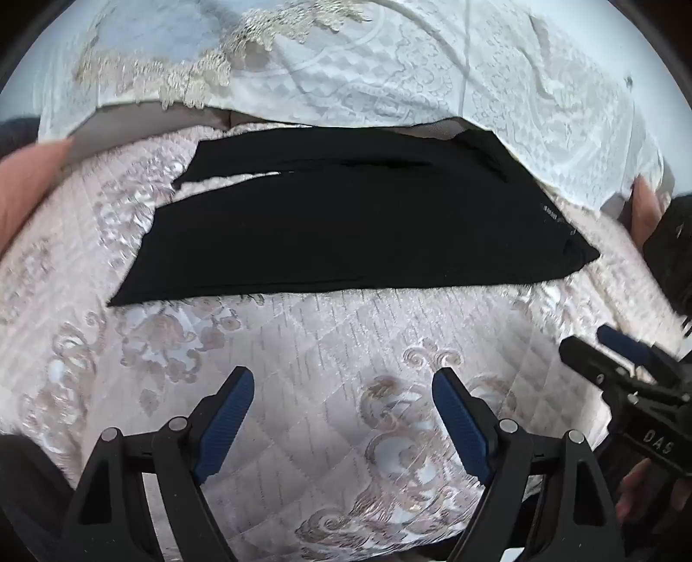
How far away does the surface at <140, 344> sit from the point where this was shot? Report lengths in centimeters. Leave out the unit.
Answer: 14.5
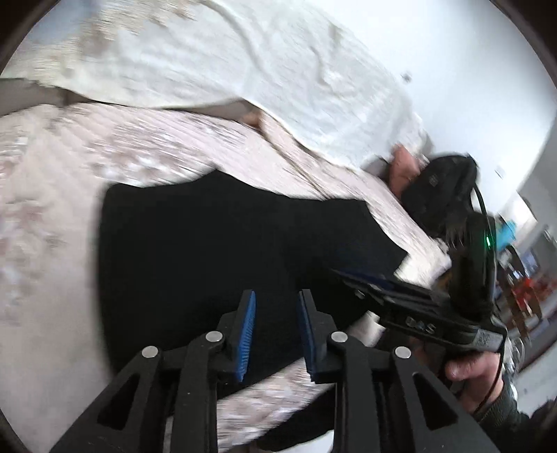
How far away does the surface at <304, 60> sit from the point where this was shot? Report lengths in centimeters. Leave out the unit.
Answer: 48.9
